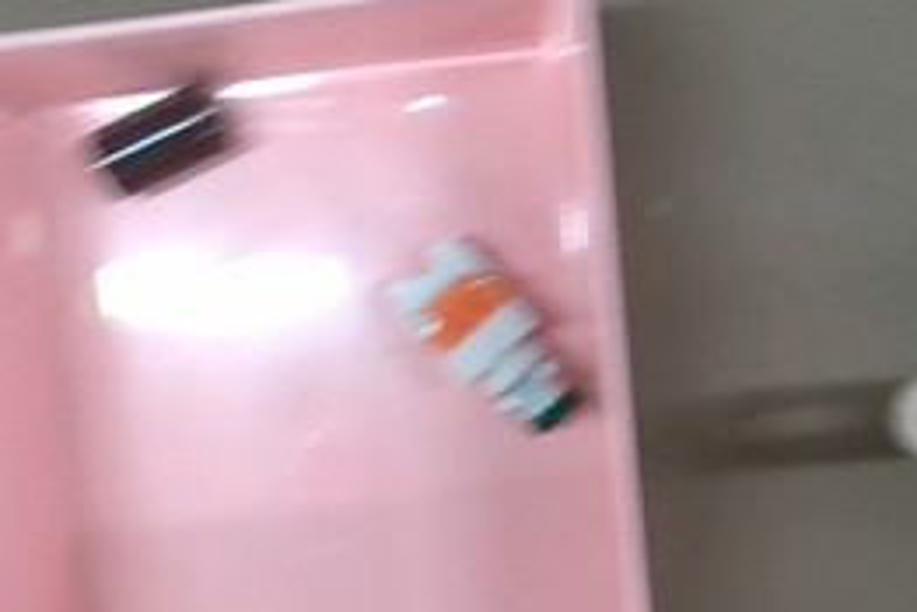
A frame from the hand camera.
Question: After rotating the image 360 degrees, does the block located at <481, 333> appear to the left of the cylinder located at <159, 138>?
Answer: no

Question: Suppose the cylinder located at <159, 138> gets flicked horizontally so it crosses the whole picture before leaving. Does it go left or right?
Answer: right

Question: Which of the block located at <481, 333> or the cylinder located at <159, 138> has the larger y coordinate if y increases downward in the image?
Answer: the block

